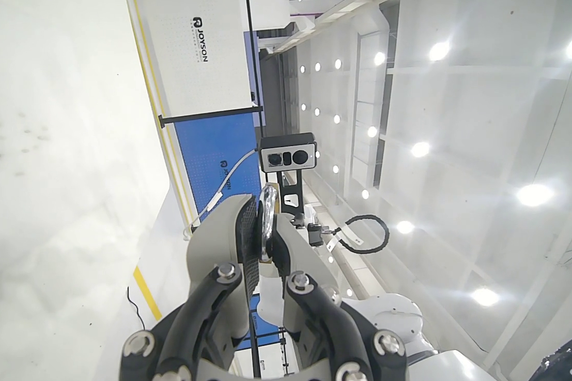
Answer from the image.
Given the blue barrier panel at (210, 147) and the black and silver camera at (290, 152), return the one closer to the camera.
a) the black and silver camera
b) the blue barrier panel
a) the black and silver camera
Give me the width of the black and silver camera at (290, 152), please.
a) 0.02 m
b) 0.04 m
b) 0.04 m
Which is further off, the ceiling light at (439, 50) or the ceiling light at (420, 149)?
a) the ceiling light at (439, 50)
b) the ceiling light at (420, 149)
b) the ceiling light at (420, 149)
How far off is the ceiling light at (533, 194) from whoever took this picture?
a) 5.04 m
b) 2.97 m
b) 2.97 m
